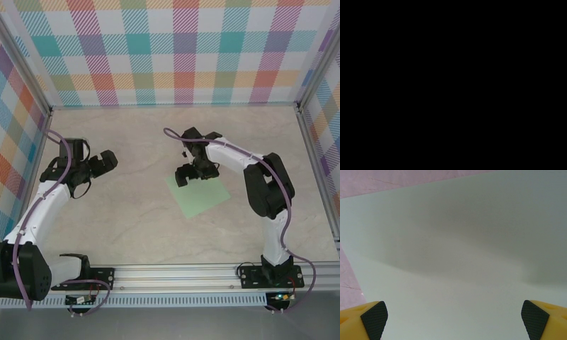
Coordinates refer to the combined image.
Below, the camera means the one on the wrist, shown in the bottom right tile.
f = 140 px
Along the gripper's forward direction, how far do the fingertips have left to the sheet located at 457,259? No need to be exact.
Roughly 1 inch ahead of the tips.

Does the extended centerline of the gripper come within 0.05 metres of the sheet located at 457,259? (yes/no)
Yes.

